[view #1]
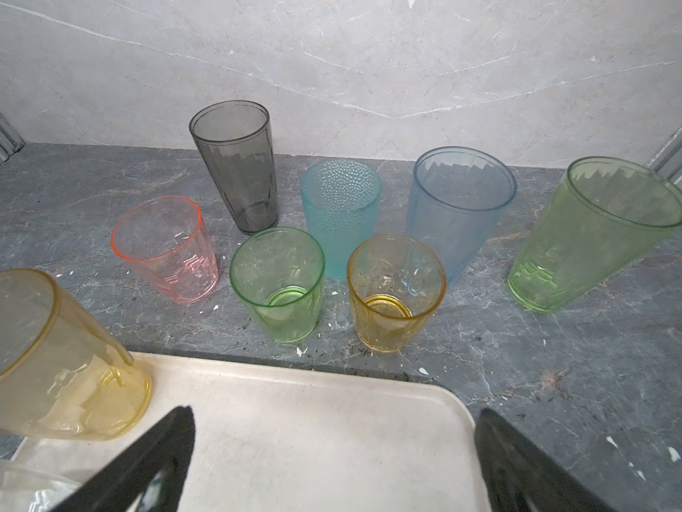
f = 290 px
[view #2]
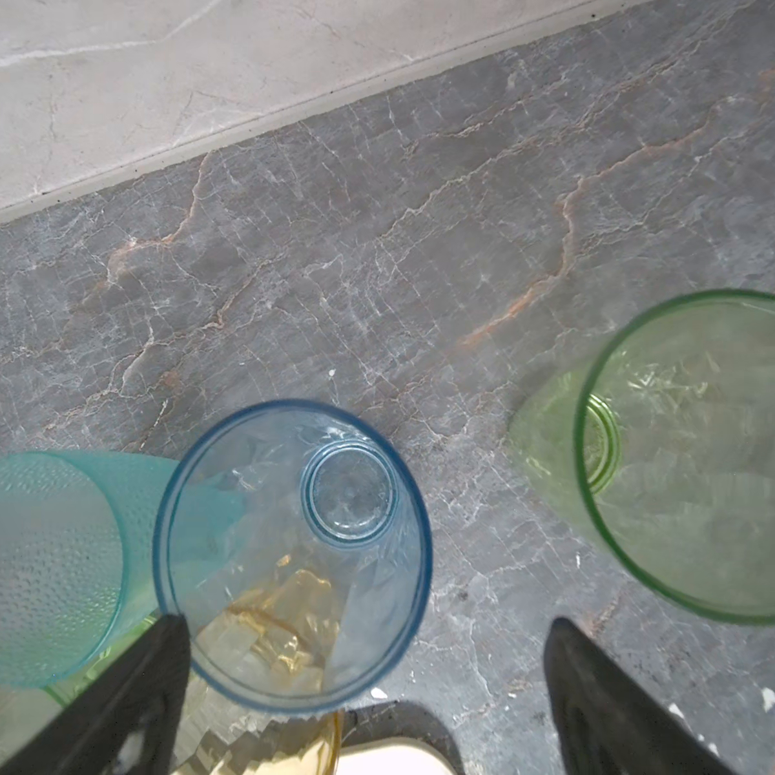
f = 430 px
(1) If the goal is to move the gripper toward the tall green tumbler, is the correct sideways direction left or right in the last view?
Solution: left
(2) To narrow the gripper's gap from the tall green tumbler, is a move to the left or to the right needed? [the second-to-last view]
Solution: right
